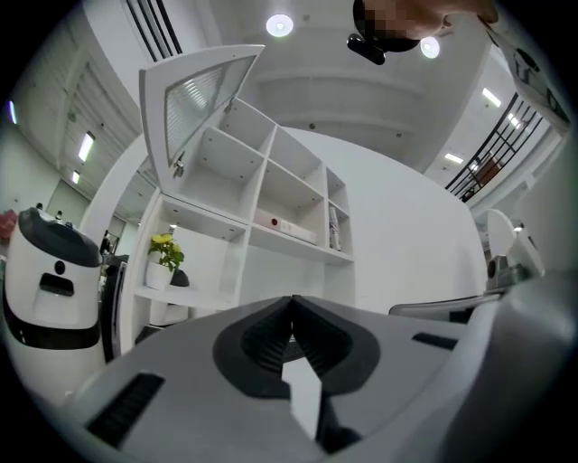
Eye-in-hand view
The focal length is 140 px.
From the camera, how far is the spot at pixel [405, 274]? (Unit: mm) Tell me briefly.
Somewhere near 924 mm.
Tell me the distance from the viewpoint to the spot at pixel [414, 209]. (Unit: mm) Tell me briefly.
Around 1151 mm.
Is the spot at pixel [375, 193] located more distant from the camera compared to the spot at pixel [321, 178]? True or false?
True.
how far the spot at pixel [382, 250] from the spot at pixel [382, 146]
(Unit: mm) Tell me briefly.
5238 mm
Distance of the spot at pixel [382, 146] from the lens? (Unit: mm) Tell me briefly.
4054 mm.
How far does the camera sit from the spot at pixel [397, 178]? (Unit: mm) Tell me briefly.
1337 mm from the camera.
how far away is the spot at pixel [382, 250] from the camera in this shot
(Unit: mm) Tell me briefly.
1022 mm or so.
